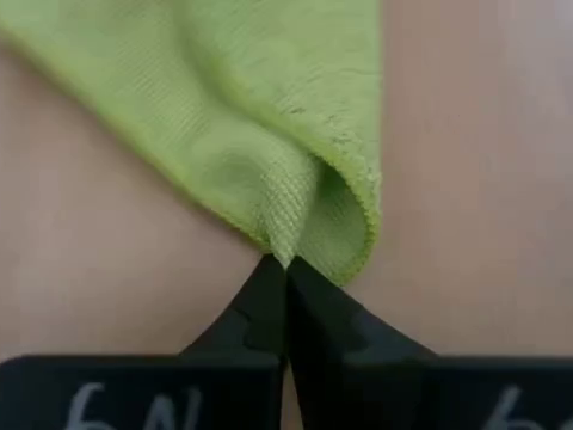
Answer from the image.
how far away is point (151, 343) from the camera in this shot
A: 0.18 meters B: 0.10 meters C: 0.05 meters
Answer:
B: 0.10 meters
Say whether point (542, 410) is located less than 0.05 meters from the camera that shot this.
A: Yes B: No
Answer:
A: Yes
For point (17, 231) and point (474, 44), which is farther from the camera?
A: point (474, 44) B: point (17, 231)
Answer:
A: point (474, 44)
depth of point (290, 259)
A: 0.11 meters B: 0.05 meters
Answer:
A: 0.11 meters
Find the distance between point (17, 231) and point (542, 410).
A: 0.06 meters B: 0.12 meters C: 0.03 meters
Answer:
B: 0.12 meters
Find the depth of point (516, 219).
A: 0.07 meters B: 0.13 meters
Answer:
B: 0.13 meters
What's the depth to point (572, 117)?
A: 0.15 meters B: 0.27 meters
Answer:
A: 0.15 meters
